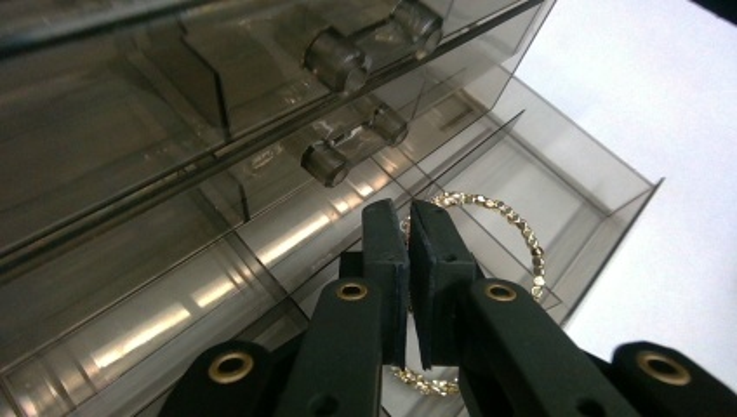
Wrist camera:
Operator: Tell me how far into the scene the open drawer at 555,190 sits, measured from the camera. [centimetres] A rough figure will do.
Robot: 19 cm
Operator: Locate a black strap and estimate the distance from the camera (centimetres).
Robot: I can't spot any black strap.
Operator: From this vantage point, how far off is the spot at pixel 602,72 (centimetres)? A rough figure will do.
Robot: 25 cm
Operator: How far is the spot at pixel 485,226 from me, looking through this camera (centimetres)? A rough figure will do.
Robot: 17 cm
